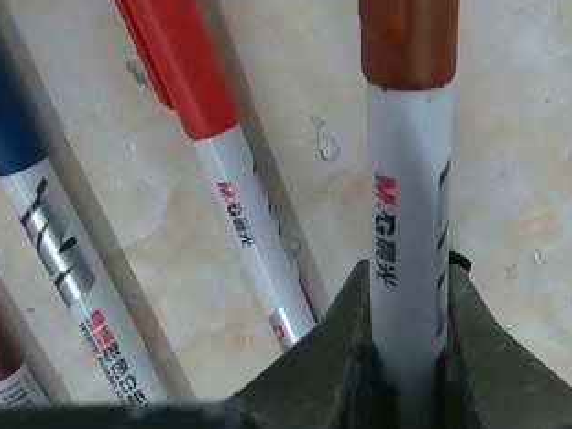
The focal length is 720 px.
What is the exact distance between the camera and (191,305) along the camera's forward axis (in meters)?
0.17

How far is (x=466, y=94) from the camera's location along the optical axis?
0.15m

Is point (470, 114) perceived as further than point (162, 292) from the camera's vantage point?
No

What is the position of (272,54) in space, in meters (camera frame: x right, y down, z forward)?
(-0.002, -0.032, 0.146)

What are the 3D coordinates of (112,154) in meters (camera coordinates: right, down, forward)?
(-0.035, -0.012, 0.156)

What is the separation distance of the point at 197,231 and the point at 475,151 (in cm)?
6.3

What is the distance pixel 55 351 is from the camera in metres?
0.18

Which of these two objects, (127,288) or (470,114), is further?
(127,288)

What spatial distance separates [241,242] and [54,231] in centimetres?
3.7

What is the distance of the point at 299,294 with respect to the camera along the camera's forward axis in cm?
15.9

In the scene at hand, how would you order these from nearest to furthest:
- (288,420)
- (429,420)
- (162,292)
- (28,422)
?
(28,422), (288,420), (429,420), (162,292)

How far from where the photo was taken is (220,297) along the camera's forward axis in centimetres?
16.9

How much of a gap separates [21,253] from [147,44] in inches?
2.26

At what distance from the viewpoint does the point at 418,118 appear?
0.252 ft

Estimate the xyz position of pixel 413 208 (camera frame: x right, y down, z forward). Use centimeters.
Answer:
(1.5, -0.1, 8.2)

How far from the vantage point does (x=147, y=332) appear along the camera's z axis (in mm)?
173

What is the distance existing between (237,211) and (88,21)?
4.7 cm

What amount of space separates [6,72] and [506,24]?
3.87 inches

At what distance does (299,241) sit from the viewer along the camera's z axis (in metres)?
0.16

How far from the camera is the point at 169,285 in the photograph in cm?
16.8

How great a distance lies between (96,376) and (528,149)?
11.3 centimetres

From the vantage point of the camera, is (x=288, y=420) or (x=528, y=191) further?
(x=528, y=191)

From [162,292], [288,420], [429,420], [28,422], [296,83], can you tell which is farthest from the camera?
[162,292]
